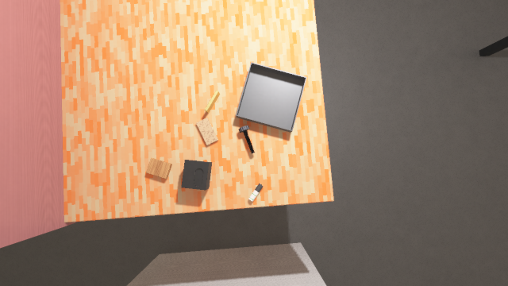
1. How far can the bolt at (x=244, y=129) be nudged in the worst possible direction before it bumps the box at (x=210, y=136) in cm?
6.2
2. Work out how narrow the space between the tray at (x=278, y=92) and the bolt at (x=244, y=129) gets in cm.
1.4
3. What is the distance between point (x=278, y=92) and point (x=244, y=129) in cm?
14.6
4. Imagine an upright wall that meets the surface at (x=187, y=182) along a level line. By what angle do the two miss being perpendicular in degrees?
0
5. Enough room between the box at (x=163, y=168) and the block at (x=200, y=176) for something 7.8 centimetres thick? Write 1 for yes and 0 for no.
0
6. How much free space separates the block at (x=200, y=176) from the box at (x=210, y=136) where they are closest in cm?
4.4
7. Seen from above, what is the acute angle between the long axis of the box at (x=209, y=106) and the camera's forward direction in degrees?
27
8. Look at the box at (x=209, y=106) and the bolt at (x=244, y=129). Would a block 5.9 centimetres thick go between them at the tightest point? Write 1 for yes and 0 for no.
1
